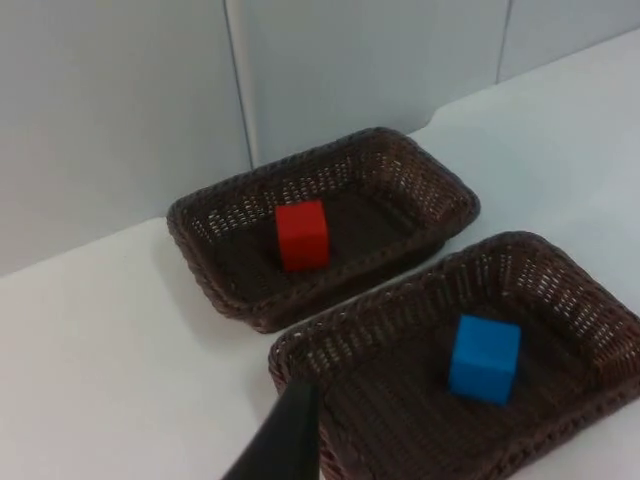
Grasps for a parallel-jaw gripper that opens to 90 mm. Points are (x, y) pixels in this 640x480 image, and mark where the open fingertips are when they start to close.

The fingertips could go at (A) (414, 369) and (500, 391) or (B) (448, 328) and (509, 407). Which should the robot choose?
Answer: B

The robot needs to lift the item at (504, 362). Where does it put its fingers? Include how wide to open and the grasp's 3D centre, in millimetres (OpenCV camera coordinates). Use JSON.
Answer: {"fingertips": [[440, 353], [525, 373]], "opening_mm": 72, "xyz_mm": [136, 97, 532]}

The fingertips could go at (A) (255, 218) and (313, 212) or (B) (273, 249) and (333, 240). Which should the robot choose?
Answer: B

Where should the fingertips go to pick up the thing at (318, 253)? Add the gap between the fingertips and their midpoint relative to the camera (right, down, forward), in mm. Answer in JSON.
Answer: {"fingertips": [[269, 244], [335, 235]], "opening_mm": 70, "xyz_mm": [-23, -12, 643]}

